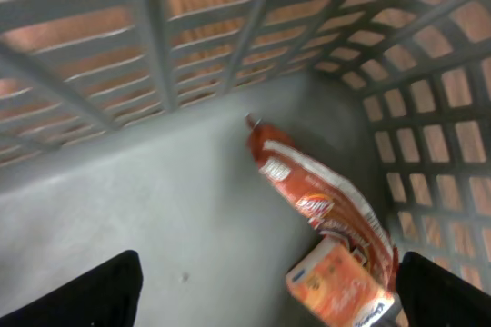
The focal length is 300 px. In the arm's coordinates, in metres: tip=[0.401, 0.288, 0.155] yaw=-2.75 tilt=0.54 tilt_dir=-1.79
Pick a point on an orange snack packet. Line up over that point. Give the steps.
Orange snack packet: at (318, 192)
Where the gripper would land: (208, 205)
Offset right in the picture: about 0.077 m
Offset up in the picture: about 0.011 m
Picture right, in the arm's axes = (cos(yaw), sin(yaw)) = (cos(-2.75), sin(-2.75)) = (-0.924, -0.382)
Picture up, in the arm's axes = (-sin(yaw), cos(yaw)) = (0.382, -0.924)
Move = offset right * picture right + offset up * picture up = 0.077 * (-0.924, -0.382) + 0.011 * (0.382, -0.924) = (-0.067, -0.040) m
New position = tip + move = (0.401, 0.288) + (-0.067, -0.040) = (0.334, 0.248) m
Distance to move = sqrt((-0.067)^2 + (-0.040)^2) = 0.078 m
Lined up to begin with (within 0.02 m)? 0.078 >= 0.02, so no
